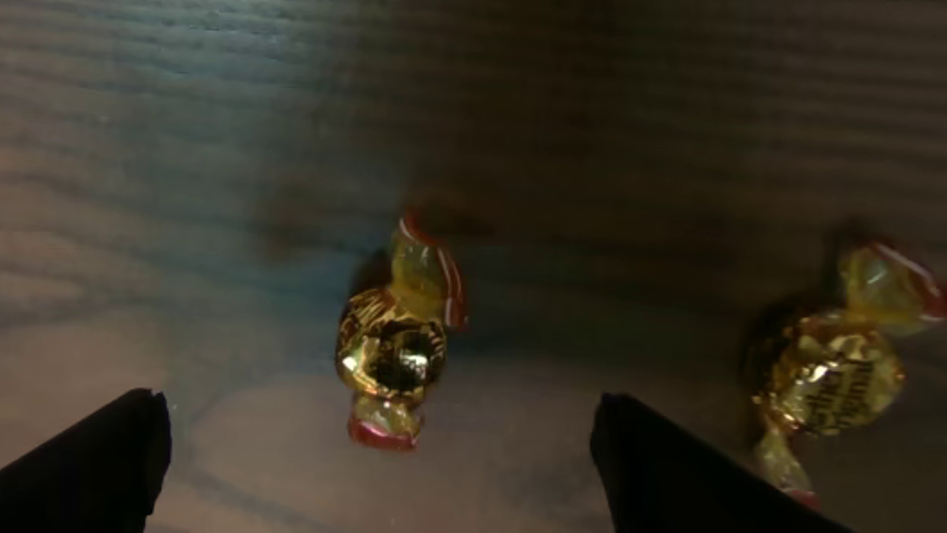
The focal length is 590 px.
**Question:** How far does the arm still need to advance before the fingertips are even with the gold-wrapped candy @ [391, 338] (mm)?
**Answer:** Around 15 millimetres

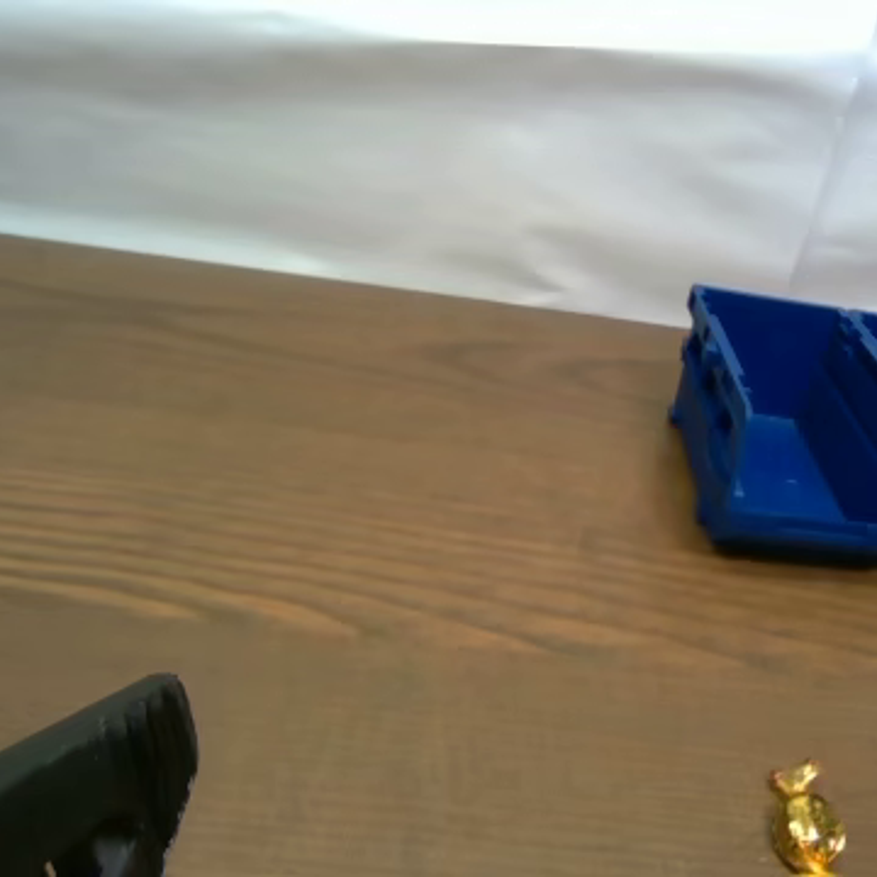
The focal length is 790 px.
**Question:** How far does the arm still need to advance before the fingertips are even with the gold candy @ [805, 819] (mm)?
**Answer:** Around 113 millimetres

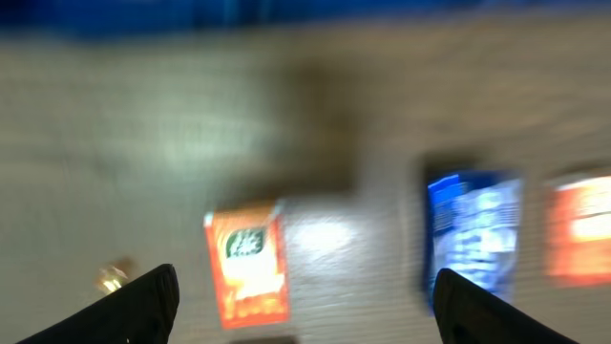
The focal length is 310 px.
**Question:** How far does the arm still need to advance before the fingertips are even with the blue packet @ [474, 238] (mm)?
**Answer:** Around 59 millimetres

